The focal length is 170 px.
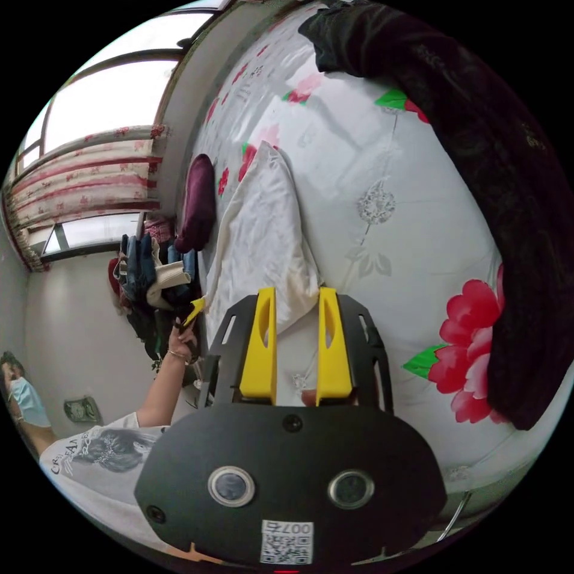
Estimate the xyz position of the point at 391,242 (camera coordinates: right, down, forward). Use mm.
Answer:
(101, -43, 143)

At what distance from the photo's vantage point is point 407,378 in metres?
0.132

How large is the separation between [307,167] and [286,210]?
74 mm

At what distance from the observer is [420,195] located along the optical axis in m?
0.113

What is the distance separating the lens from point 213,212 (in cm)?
51.8

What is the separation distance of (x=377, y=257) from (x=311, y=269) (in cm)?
8.3

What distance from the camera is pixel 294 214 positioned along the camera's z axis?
223 millimetres

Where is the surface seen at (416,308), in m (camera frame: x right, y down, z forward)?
(0.119, 0.019, 0.129)

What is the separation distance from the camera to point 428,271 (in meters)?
0.119

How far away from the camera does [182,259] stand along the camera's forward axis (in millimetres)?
803

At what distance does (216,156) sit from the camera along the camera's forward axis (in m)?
0.549

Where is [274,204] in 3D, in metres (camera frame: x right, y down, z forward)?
(-0.020, -0.130, 0.252)

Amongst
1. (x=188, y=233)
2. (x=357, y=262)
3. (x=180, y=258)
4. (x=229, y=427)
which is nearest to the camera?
(x=229, y=427)

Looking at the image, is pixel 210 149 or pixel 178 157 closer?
pixel 210 149

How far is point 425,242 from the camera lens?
4.66 inches

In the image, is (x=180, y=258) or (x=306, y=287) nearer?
(x=306, y=287)

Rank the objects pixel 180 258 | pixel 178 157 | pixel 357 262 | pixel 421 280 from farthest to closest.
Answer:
pixel 178 157, pixel 180 258, pixel 357 262, pixel 421 280

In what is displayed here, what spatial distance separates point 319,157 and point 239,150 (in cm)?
33.1

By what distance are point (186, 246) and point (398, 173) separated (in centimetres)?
71.3

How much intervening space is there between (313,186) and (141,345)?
245.9 cm

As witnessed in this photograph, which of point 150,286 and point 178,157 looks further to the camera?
point 178,157

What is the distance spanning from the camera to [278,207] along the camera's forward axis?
0.802 ft

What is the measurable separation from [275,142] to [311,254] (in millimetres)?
249
